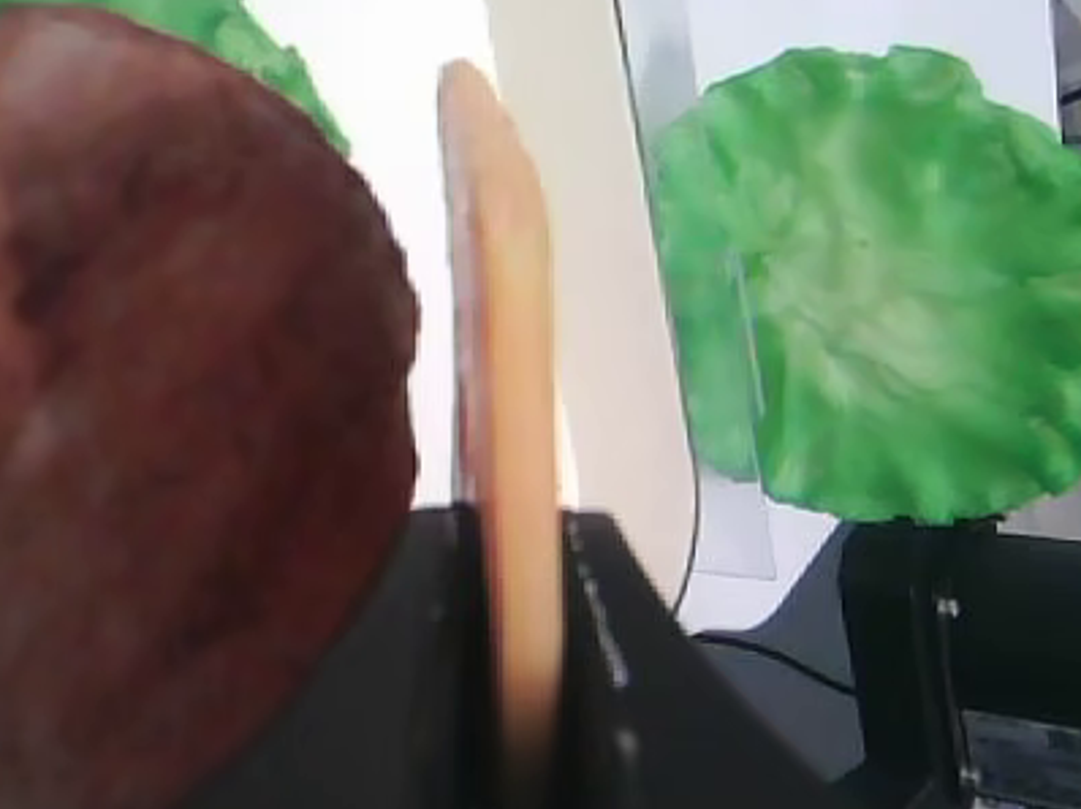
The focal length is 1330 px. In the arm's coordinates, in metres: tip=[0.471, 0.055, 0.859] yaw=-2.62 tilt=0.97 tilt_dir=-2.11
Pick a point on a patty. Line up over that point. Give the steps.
Patty: pixel (33, 452)
Going straight down, the gripper lands at: (218, 525)
Error right in the image ≈ -0.024 m
Error up in the image ≈ 0.010 m
Image right, in the arm's axes = (cos(yaw), sin(yaw)) = (cos(-2.62), sin(-2.62)) = (-0.867, -0.498)
Image up, in the arm's axes = (-sin(yaw), cos(yaw)) = (0.498, -0.867)
Move = error right · image right + error up · image up = -0.024 · (-0.867, -0.498) + 0.010 · (0.498, -0.867) = (0.026, 0.003) m
Target = tip + move = (0.471, 0.055) + (0.026, 0.003) = (0.497, 0.058) m
Distance to move = √(0.026² + 0.003²) = 0.026 m
Lined up to begin with (within 0.02 m)? 0.026 ≥ 0.02, so no
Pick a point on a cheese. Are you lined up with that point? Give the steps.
Cheese: pixel (503, 291)
Going straight down, the gripper lands at: (218, 525)
Error right in the image ≈ -0.022 m, ignoring height (the point only appears right of the landing spot because of the viewpoint)
Error up in the image ≈ 0.025 m
Image right, in the arm's axes = (cos(yaw), sin(yaw)) = (cos(-2.62), sin(-2.62)) = (-0.867, -0.498)
Image up, in the arm's axes = (-sin(yaw), cos(yaw)) = (0.498, -0.867)
Move = error right · image right + error up · image up = -0.022 · (-0.867, -0.498) + 0.025 · (0.498, -0.867) = (0.032, -0.011) m
Target = tip + move = (0.471, 0.055) + (0.032, -0.011) = (0.503, 0.044) m
Distance to move = √(0.032² + (-0.011)²) = 0.034 m
Lined up (within 0.02 m)? 0.034 ≥ 0.02, so no
